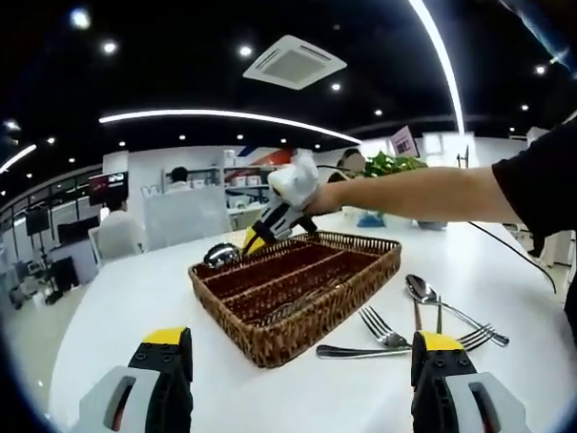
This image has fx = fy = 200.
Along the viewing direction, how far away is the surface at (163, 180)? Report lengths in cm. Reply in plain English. The surface at (163, 180) is at a depth of 379 cm.
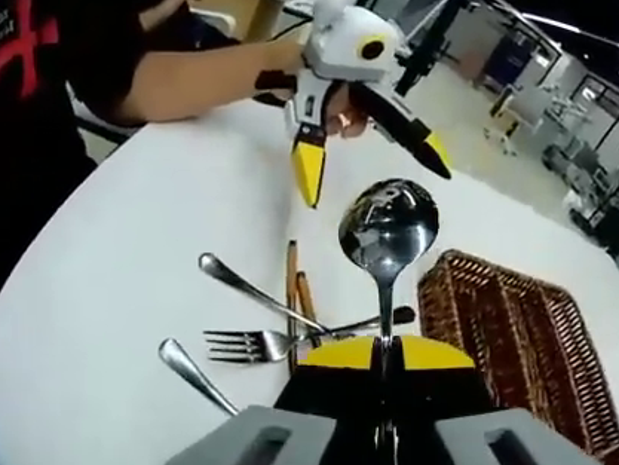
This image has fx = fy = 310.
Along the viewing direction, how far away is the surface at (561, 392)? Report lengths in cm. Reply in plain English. The surface at (561, 392) is at a depth of 23 cm.
